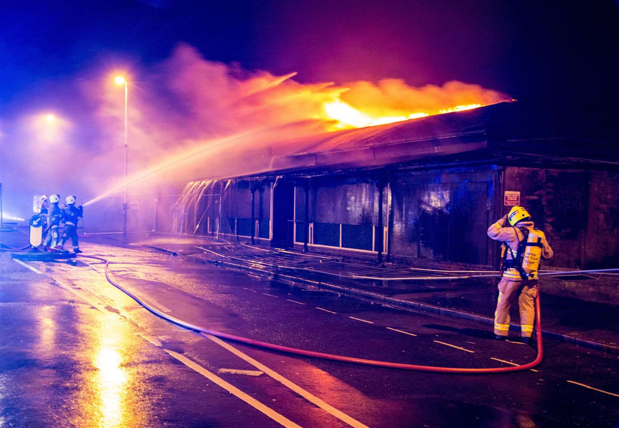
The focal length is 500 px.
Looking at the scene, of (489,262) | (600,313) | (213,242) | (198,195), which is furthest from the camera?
(198,195)

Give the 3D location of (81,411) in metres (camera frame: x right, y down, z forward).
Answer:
(-2.14, 1.85, 4.71)

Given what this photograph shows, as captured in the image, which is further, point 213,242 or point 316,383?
point 213,242

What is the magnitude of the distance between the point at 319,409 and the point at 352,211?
1466 centimetres

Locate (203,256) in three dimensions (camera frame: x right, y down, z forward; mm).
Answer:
(-4288, 1704, 20297)

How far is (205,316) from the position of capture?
361 inches

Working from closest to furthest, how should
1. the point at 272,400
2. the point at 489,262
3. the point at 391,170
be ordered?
the point at 272,400 → the point at 489,262 → the point at 391,170

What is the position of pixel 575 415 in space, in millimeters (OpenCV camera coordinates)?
(2653, 2006, 5016)

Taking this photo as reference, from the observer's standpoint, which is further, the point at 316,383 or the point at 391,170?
the point at 391,170

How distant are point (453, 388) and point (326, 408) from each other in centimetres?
167

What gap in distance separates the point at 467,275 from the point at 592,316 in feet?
15.6

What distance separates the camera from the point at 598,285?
35.9ft

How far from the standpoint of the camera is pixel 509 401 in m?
5.36

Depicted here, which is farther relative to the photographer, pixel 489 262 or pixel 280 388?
pixel 489 262

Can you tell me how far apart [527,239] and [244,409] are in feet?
17.7

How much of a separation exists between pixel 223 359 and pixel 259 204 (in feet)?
61.1

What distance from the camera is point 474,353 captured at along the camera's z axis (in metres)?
7.29

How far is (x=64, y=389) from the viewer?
17.3 feet

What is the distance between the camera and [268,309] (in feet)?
33.1

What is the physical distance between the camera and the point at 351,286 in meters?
12.9

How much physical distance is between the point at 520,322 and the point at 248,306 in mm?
5173

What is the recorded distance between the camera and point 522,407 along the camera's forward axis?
17.0 feet

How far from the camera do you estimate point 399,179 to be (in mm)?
17453
